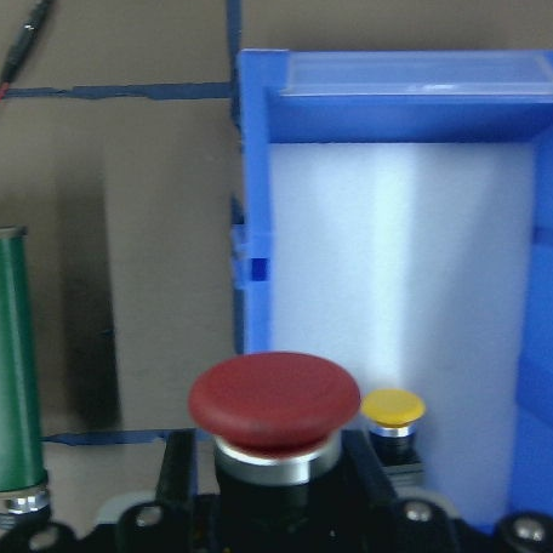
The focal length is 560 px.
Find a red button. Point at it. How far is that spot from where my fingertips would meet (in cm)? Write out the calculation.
Where the fingertips would meet: pixel (265, 465), depth ≈ 16.0 cm
Red button: pixel (268, 402), depth ≈ 13.0 cm
Forward = object depth - fingertip depth = 13.0 - 16.0 = -3.0 cm
Right of the fingertips ≈ -0.2 cm
Down from the fingertips ≈ -2.5 cm
Distance = sqrt(forward^2 + right^2 + down^2) = sqrt((-3.0)^2 + (-0.2)^2 + (-2.5)^2) = 3.9 cm
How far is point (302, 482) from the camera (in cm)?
12.7
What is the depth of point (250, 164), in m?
0.270
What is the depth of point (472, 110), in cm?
31.6
